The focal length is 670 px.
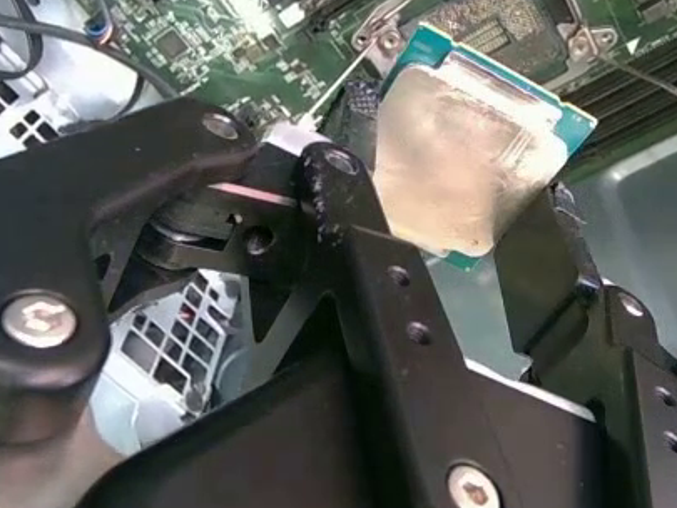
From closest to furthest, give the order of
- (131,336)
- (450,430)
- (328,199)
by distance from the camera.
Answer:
(450,430) < (328,199) < (131,336)

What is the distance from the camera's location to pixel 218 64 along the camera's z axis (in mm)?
307

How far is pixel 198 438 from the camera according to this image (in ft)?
0.213

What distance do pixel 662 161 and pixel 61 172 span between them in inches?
11.63

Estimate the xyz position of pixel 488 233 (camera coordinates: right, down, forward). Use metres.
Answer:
(0.036, -0.005, 0.155)

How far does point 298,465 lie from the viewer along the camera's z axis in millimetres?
66

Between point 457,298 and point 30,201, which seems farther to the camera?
point 457,298

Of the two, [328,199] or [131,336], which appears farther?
[131,336]

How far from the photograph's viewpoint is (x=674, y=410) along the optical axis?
88 mm

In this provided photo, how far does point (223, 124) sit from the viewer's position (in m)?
0.107

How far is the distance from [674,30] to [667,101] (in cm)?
3.4

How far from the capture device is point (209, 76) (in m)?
0.311

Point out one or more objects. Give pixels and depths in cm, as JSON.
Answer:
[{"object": "small flat square cpu", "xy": [470, 146], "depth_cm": 13.9}]

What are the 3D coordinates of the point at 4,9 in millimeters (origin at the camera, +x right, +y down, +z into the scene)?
(-145, -107, 295)

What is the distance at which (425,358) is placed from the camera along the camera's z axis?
0.250ft

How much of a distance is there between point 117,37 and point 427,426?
28.5cm

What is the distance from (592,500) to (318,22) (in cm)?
24.3

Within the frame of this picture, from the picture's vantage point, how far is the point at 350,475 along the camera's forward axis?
0.068 metres
